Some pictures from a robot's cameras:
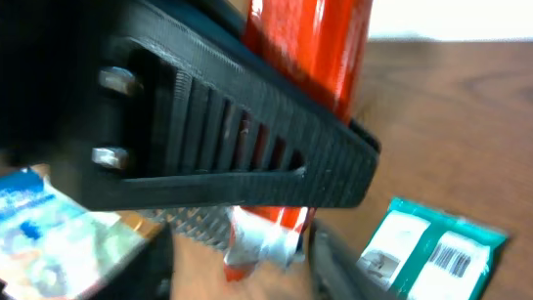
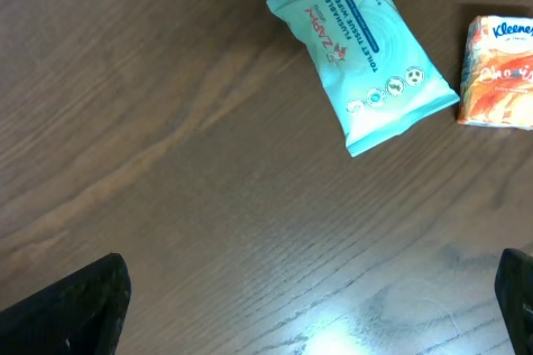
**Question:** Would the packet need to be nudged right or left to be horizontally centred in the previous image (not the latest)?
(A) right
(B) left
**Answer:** B

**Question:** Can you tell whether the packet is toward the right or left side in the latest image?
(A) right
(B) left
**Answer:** A

